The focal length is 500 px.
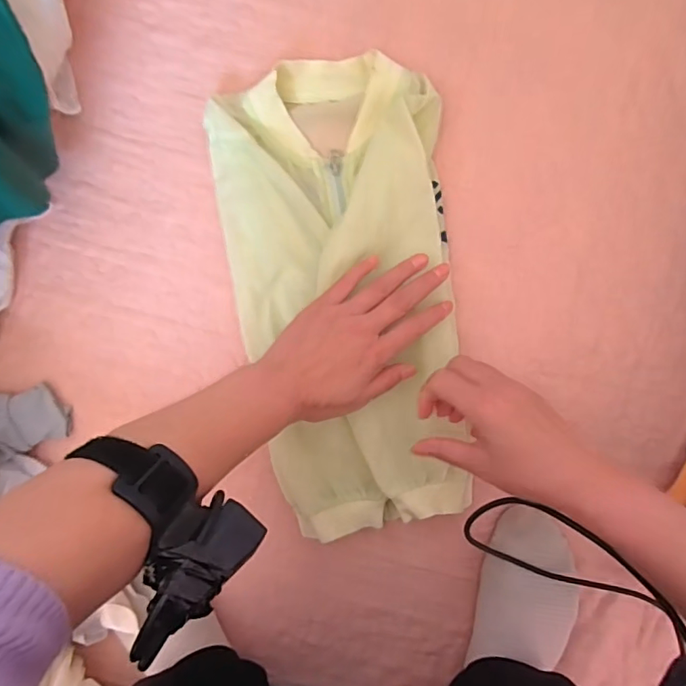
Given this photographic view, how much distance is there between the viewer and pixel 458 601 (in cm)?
46.2

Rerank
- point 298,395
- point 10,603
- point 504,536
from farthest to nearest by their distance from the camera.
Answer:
point 504,536 → point 298,395 → point 10,603

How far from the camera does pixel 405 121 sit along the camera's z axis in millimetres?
413

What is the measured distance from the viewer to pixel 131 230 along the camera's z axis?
46.5cm

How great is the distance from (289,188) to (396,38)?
164 millimetres

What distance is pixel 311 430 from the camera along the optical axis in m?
0.435

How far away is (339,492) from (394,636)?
0.528ft

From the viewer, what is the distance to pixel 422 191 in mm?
426

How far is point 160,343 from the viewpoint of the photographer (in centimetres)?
46.8

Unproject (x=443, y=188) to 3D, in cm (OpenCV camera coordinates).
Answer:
(9.0, -13.7, 45.1)

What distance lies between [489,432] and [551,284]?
0.600 feet

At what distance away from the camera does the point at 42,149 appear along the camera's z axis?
0.416 metres

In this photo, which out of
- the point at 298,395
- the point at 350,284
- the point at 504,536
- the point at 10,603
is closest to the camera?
the point at 10,603

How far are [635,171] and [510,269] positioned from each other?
0.454 feet

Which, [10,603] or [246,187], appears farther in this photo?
[246,187]

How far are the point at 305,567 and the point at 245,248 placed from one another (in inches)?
11.80

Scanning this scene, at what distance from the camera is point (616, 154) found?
44.3cm

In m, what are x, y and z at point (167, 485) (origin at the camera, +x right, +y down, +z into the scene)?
(-0.089, 0.073, 0.253)

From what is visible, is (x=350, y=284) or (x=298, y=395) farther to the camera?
(x=350, y=284)

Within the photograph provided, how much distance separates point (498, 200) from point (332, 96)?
17.2 cm

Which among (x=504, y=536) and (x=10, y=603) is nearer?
(x=10, y=603)

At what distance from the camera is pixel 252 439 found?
1.070 feet

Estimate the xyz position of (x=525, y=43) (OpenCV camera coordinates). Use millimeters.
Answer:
(159, -259, 445)
